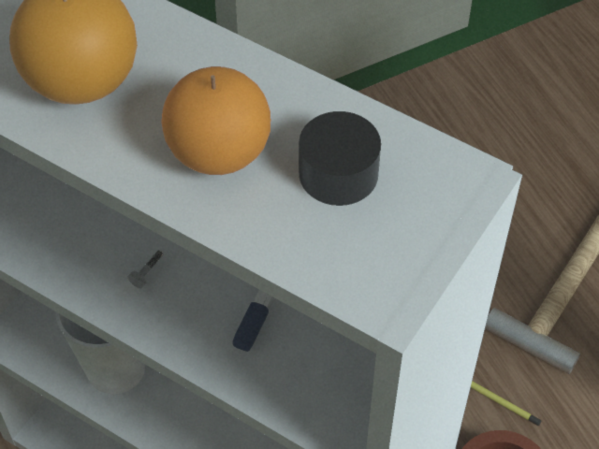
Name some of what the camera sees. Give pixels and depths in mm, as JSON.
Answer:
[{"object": "hammer", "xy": [550, 311], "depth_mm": 1461}, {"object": "cap", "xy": [339, 158], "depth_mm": 771}]

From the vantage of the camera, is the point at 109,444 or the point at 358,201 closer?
the point at 358,201

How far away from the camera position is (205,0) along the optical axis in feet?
9.56

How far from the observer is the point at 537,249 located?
5.051ft

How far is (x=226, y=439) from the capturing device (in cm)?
115.2

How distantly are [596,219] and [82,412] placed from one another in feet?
2.29

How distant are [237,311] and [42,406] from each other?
0.49 meters

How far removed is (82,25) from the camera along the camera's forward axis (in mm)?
780

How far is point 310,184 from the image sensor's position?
784mm

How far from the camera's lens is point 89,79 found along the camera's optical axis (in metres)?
0.79

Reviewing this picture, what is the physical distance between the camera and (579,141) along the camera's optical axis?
1.63m

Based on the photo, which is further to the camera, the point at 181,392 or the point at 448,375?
the point at 181,392

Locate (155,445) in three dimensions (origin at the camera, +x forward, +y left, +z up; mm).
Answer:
(1148, 130, -201)

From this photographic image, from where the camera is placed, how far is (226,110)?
0.76 m

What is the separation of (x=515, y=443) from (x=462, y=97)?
1.711 ft

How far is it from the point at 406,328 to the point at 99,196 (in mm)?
216

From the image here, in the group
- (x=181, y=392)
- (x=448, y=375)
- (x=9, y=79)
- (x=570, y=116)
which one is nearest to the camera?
(x=9, y=79)

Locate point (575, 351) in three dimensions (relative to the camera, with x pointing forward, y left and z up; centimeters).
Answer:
(143.5, -31.2, -14.4)
